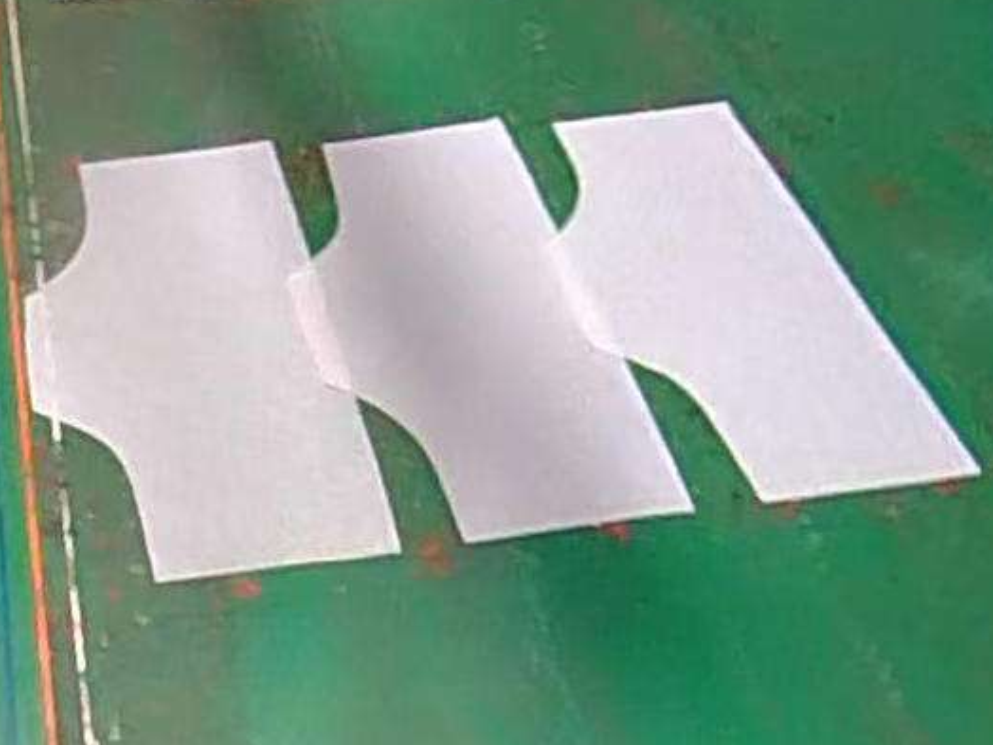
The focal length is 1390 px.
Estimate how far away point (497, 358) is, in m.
0.788
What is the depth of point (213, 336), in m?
0.772
